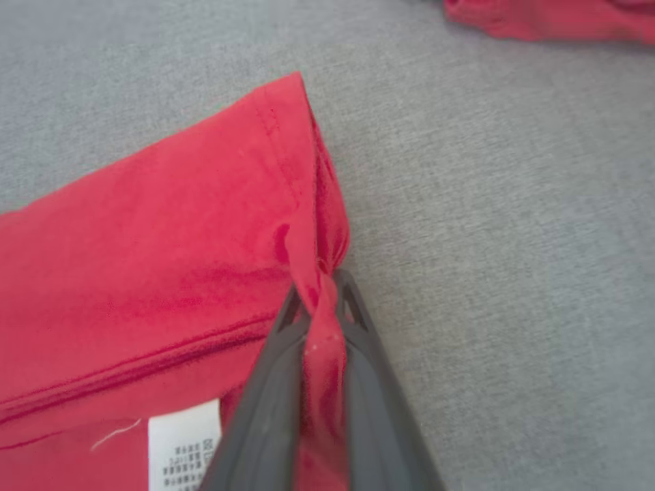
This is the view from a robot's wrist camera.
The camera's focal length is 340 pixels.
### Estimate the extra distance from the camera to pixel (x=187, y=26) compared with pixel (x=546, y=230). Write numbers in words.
six centimetres

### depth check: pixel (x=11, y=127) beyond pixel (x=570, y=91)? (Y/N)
Y

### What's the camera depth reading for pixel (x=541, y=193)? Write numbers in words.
thirteen centimetres

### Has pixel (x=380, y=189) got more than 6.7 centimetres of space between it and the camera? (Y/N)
Y

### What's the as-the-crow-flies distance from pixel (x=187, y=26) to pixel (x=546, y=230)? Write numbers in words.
nineteen centimetres

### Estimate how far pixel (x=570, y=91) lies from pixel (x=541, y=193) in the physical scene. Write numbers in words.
five centimetres

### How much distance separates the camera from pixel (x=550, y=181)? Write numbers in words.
thirteen centimetres

